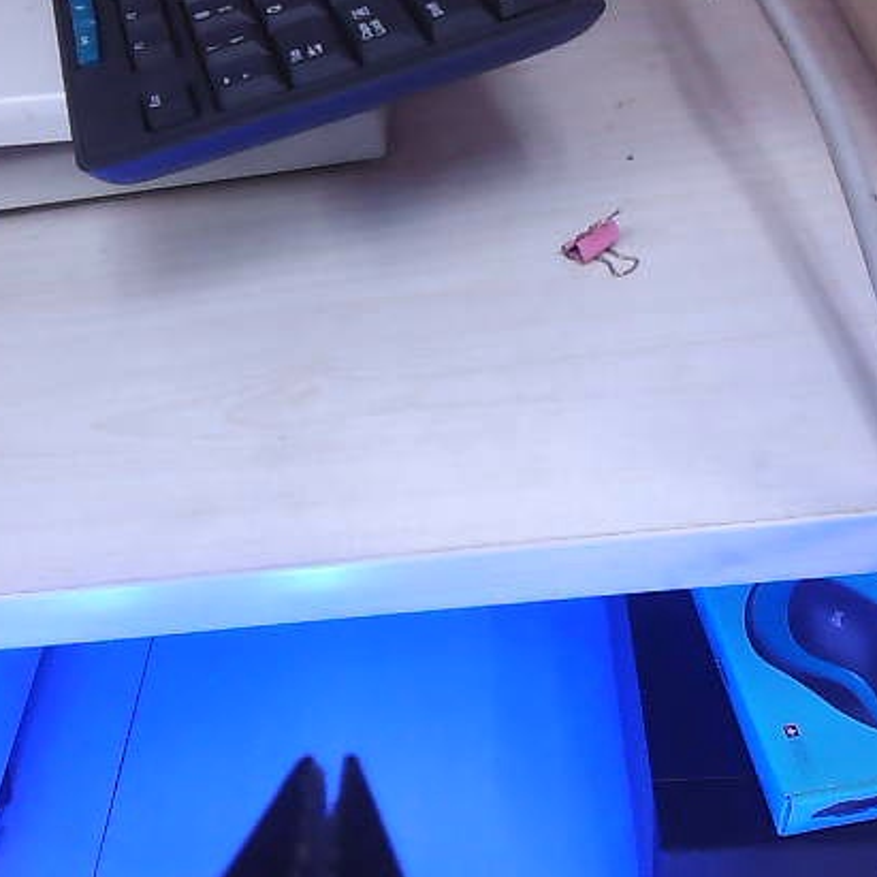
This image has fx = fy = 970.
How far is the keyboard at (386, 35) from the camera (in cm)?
27.8
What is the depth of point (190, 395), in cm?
28.1
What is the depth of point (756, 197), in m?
0.299
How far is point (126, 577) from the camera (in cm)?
24.1
